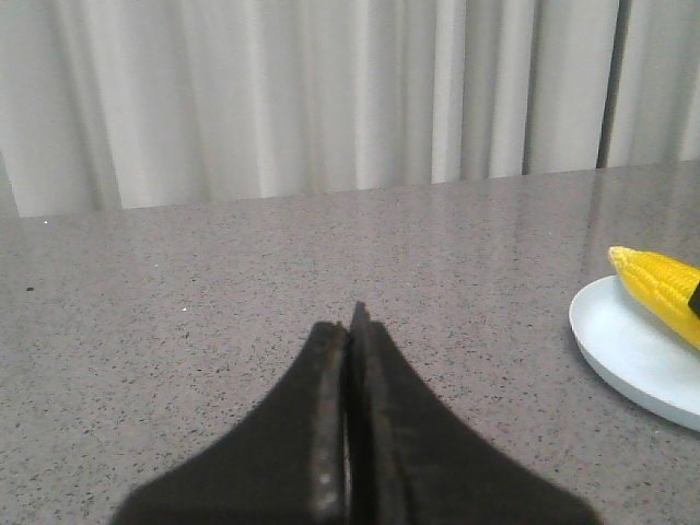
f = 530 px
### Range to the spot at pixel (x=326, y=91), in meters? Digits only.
0.700

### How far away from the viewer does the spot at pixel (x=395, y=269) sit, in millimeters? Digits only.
519

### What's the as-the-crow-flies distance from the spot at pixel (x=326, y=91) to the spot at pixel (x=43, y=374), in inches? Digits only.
18.3

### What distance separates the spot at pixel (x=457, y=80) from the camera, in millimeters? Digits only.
703

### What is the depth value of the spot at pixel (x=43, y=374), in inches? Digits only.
15.4

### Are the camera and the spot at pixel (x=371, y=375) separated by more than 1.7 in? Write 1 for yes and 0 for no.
1

